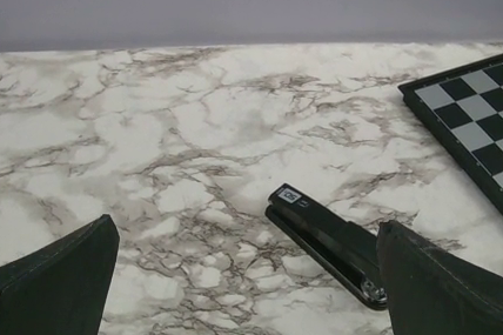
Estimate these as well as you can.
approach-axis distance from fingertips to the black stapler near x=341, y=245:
132 mm.
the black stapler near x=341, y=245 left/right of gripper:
Right.
